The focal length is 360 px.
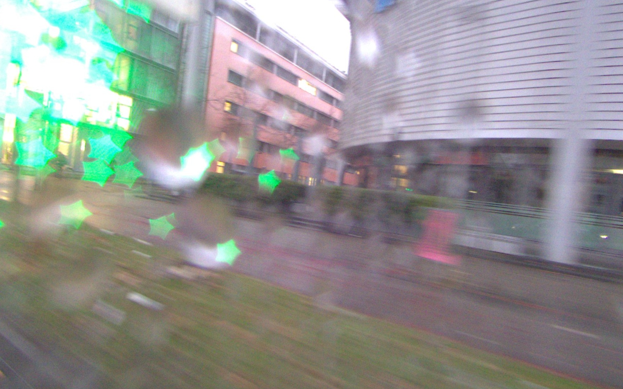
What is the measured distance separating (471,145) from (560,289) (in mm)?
8106

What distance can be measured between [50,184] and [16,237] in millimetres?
1953

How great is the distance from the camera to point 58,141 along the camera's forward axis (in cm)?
473

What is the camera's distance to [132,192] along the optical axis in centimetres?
2217

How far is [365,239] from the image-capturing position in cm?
1129

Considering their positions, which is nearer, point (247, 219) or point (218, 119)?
point (247, 219)

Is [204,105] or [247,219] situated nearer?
[247,219]

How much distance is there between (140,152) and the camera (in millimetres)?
34644

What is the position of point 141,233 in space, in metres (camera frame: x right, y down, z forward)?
(-3.78, 0.85, 8.07)

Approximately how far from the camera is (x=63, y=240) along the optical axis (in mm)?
5919

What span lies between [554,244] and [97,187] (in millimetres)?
24015

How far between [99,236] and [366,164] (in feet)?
49.7

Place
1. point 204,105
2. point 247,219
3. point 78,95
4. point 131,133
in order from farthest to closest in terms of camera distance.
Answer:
1. point 204,105
2. point 131,133
3. point 247,219
4. point 78,95

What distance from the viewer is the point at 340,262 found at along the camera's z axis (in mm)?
7050

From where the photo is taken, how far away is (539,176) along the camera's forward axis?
1240cm

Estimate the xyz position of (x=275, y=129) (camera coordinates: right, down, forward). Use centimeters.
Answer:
(-506, -893, 5095)

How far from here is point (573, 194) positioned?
8.94 metres

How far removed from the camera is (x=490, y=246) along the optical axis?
9783mm

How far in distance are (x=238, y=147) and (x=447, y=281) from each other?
40866 mm

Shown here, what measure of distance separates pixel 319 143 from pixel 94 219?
31.5ft

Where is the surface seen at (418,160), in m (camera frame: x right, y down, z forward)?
(4.76, -1.45, 15.69)

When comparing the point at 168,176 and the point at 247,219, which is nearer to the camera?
the point at 247,219

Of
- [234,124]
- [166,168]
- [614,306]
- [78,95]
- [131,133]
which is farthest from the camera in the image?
[234,124]
